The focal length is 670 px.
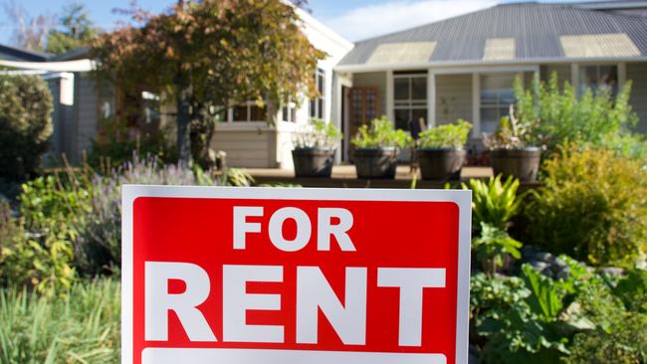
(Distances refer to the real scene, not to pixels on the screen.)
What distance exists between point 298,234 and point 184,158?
856 cm

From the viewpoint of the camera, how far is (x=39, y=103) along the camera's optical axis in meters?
12.7

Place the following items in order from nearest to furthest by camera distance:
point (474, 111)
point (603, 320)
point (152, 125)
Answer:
point (603, 320) < point (152, 125) < point (474, 111)

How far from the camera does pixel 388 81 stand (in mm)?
16859

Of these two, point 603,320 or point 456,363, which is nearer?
point 456,363

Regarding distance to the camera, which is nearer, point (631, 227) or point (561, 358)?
point (561, 358)

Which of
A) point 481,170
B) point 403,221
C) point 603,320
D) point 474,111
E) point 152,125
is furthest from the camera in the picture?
point 474,111

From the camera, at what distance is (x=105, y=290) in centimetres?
447

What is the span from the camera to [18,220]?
6797mm

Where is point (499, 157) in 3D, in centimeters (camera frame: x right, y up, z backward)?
(216, 30, -818)

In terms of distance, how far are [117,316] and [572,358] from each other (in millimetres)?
2624

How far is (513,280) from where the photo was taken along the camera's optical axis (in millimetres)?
4785

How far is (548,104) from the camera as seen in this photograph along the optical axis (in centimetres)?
928

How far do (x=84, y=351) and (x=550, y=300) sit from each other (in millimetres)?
2653

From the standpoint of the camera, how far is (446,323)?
1.30 metres

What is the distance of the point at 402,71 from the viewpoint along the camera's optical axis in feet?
57.8

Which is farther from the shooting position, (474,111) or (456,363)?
(474,111)

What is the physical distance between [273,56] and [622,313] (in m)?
6.04

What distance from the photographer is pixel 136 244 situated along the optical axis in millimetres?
1310

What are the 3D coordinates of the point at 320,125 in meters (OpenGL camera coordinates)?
(-0.05, 0.76, -8.97)

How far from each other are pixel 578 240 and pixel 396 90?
37.0 feet

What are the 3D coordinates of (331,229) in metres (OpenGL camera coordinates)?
(0.02, -0.09, -1.30)

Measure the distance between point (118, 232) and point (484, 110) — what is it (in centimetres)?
1286
